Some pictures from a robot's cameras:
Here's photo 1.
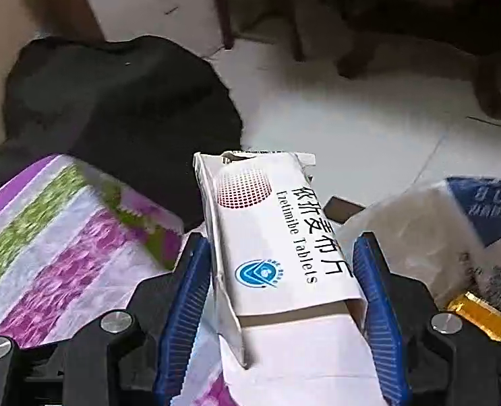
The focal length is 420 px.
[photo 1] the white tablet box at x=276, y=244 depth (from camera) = 12.2 cm
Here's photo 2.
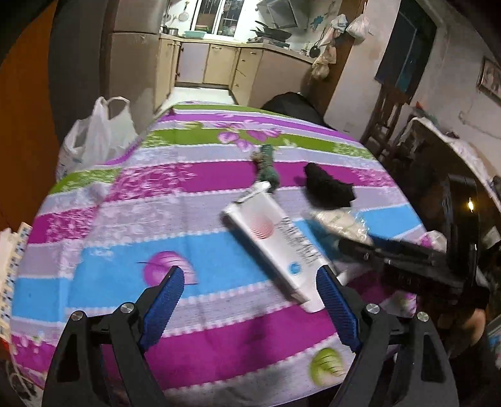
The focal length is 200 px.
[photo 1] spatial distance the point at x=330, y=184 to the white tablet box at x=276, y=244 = 92.4 cm
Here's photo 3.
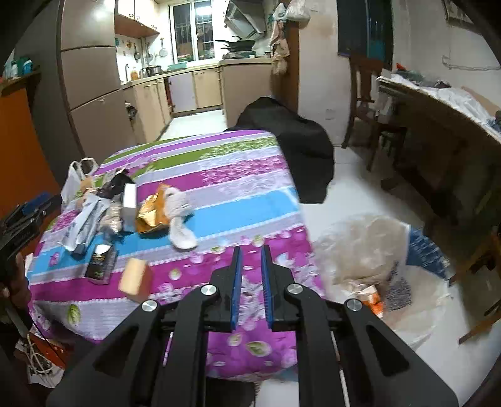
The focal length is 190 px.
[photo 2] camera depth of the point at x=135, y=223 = 17.7 cm
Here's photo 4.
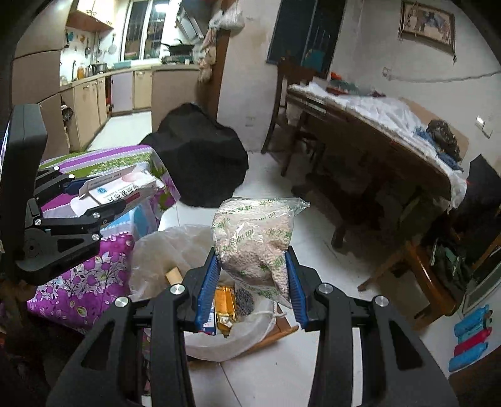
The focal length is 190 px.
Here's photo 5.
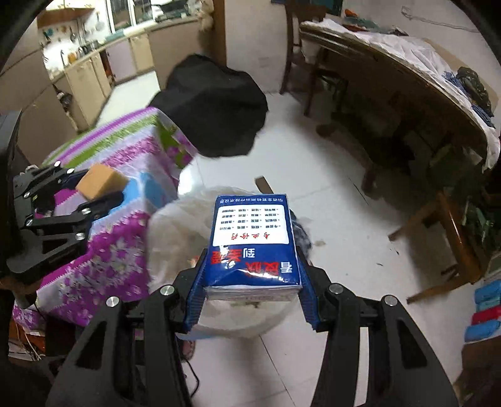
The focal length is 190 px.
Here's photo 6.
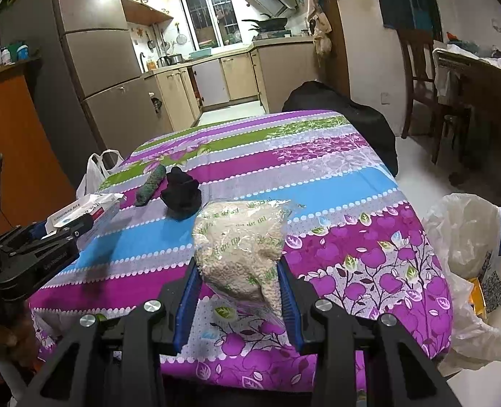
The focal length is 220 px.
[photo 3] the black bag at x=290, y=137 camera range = 111.0 cm
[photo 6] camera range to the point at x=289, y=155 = 35.7 cm
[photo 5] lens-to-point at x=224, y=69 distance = 114.5 cm
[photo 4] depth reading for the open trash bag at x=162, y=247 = 32.5 cm
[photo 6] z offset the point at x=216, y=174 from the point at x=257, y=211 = 23.3 cm
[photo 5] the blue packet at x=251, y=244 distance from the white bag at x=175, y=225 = 24.8 cm
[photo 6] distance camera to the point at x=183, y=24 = 247.4 cm
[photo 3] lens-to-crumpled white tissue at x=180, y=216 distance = 26.6 cm
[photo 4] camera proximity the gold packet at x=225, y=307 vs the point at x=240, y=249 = the point at x=240, y=249
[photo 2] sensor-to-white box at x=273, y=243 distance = 17.8 cm
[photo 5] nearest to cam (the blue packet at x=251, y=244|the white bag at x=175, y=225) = the blue packet
